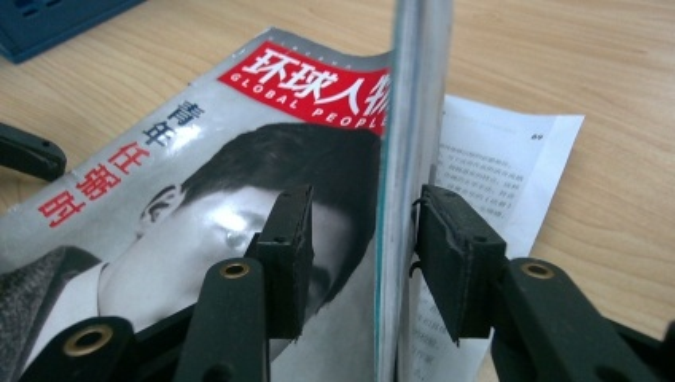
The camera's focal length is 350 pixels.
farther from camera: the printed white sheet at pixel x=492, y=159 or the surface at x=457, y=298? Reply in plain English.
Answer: The printed white sheet at pixel x=492, y=159 sits farther back.
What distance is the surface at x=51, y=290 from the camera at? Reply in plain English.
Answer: The camera is 14.1 centimeters from the surface at x=51, y=290.
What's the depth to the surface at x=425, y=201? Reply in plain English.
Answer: Somewhere near 9.3 centimeters.
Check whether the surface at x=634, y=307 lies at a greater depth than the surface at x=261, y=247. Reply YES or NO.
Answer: YES
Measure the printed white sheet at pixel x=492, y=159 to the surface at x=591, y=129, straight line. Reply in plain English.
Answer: Somewhere around 6.0 centimeters.
